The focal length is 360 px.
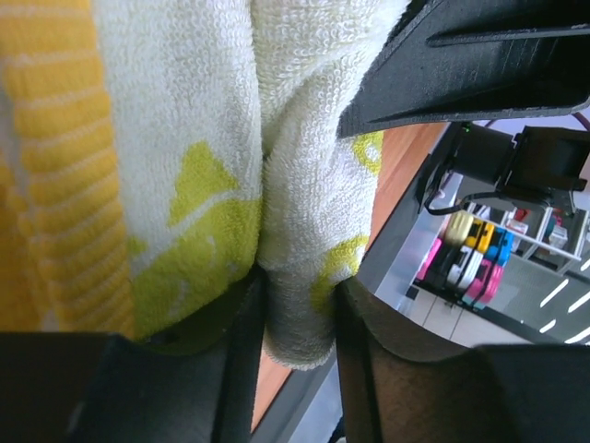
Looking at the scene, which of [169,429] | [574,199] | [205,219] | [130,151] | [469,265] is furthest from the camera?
[469,265]

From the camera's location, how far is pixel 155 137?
0.075 m

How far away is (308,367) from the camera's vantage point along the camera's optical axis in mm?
136

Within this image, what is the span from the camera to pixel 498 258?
12.746 feet

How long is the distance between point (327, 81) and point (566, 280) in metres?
4.628

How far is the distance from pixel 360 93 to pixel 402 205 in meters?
0.285

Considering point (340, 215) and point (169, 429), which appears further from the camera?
point (340, 215)

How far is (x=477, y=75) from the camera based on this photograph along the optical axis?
105 mm

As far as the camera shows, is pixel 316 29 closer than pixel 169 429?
No

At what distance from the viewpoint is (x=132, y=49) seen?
65mm

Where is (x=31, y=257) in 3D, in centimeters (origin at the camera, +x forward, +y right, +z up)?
(6.3, -4.8, -0.6)

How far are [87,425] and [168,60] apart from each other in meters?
0.065

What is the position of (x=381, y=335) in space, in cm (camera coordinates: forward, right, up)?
(7.8, 1.7, -2.4)

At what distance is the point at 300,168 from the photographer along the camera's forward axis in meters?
0.096

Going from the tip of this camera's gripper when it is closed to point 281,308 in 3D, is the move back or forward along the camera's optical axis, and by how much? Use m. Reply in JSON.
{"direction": "back", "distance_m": 0.024}

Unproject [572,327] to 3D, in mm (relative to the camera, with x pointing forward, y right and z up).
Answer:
(3733, 2844, -1081)

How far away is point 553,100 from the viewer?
107 millimetres

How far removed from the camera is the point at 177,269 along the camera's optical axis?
89 millimetres

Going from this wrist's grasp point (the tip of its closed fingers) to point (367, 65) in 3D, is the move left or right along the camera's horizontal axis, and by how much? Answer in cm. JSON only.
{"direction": "right", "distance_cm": 1.7}

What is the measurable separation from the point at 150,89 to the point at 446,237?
446.9 cm

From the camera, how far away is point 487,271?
3894 millimetres

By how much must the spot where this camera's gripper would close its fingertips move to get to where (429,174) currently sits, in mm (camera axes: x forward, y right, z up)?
(253, 144, 76)

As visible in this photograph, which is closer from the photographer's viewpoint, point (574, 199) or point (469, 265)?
point (574, 199)

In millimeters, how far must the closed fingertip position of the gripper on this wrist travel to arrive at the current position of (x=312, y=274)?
34

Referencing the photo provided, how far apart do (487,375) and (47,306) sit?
0.073m

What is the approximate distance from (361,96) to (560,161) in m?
0.366

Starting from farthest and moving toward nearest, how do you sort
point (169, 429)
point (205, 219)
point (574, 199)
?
point (574, 199) > point (205, 219) > point (169, 429)
